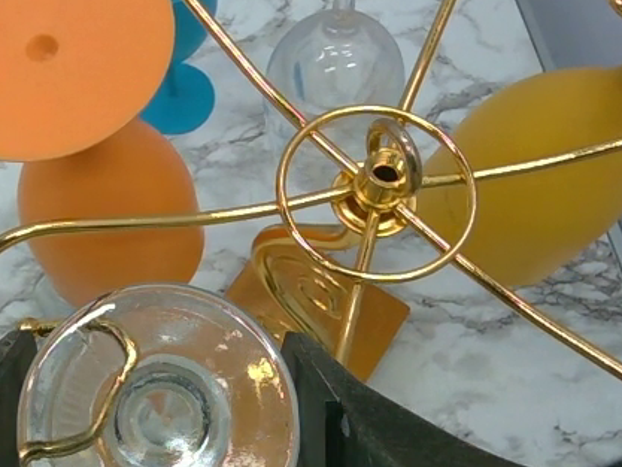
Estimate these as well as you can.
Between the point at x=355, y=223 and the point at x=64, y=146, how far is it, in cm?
13.6 cm
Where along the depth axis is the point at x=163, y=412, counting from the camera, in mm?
120 mm
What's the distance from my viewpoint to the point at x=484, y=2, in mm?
655 mm
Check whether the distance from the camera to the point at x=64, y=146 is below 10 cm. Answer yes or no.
no
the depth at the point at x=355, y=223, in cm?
26.7 cm
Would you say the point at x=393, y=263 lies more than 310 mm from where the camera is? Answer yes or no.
yes
